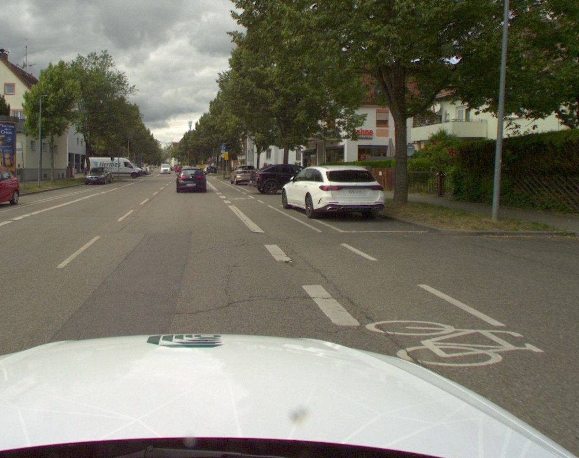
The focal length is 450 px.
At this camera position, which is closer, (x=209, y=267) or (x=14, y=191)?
(x=209, y=267)

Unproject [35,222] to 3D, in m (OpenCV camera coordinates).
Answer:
(-6.99, -0.08, 11.34)

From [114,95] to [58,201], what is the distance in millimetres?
25876

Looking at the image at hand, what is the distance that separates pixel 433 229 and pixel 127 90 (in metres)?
39.9

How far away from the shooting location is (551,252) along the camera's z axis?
904cm

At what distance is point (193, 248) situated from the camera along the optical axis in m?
8.22

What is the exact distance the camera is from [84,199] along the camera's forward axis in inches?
753

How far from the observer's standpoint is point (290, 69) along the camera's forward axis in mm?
18188

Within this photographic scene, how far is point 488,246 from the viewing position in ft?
31.2

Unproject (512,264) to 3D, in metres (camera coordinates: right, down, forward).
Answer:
(3.09, 0.44, 7.81)

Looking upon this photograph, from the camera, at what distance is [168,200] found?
748 inches

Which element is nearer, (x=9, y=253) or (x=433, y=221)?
(x=9, y=253)

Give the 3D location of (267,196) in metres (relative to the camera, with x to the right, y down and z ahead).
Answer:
(-1.21, -1.46, 21.33)

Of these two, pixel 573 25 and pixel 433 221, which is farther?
pixel 573 25

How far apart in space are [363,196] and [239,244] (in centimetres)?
418

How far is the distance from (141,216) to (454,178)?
11767 millimetres

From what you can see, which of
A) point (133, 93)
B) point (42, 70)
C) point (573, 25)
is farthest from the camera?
point (133, 93)

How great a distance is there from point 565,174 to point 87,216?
43.7 feet

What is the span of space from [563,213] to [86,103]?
36.1 m

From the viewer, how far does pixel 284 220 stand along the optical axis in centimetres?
1240

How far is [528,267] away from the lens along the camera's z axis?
7668 mm

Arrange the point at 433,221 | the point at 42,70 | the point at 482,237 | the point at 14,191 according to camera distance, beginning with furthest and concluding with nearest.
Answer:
the point at 42,70
the point at 14,191
the point at 433,221
the point at 482,237

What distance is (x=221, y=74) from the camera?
2911 centimetres
